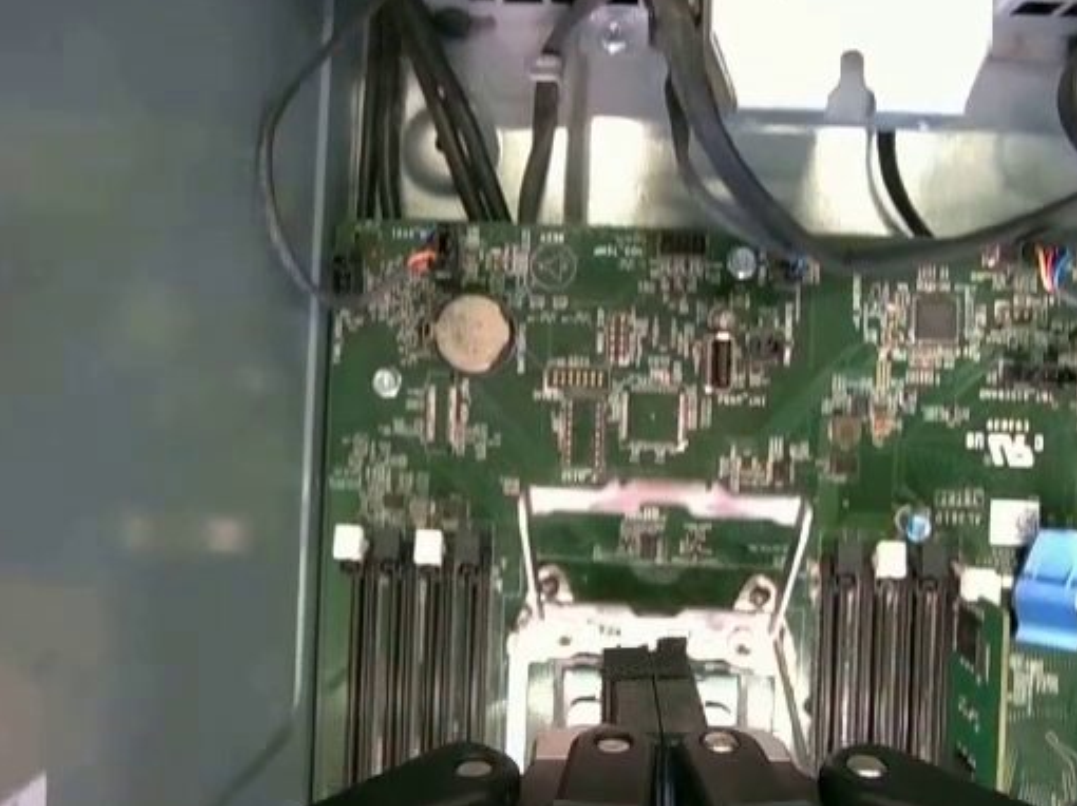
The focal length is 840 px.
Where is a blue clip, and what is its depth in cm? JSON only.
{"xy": [1061, 560], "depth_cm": 21.3}
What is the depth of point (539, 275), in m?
0.23
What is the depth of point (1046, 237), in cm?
22.7
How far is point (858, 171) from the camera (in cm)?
23.7
